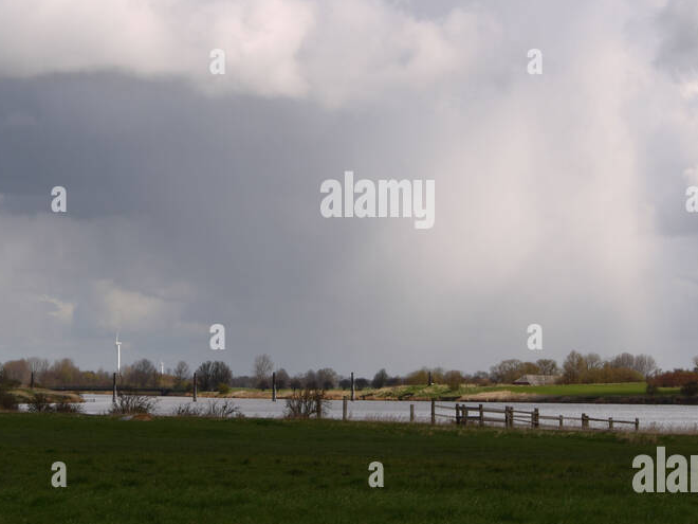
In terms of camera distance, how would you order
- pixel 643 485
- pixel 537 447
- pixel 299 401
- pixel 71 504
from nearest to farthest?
1. pixel 71 504
2. pixel 643 485
3. pixel 537 447
4. pixel 299 401

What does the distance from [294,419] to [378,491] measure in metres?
45.5

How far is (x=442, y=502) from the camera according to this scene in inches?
780

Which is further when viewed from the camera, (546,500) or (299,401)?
(299,401)

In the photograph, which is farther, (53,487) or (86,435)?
(86,435)

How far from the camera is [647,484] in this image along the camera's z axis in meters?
24.0

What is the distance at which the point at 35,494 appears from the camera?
20.2 m

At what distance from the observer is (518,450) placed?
40.9 metres

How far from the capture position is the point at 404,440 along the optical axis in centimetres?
4751

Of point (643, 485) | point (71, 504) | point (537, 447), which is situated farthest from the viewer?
point (537, 447)

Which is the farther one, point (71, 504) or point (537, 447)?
point (537, 447)

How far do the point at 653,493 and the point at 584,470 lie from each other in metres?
7.83

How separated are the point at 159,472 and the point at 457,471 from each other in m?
7.60

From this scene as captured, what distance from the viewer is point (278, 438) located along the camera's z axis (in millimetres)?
48653

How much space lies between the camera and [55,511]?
1791 centimetres

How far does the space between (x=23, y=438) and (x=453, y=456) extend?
17.9 metres

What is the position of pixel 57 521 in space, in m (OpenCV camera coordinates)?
(-4.37, 3.89, 16.82)

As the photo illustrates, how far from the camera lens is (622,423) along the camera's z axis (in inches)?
2624

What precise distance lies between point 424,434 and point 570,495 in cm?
3192

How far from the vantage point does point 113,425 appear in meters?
58.0

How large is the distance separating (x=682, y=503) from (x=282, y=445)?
82.6ft

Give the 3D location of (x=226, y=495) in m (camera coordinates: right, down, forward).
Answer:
(-2.22, 4.26, 20.35)

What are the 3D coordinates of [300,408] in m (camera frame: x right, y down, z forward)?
(-3.24, 9.89, 75.41)
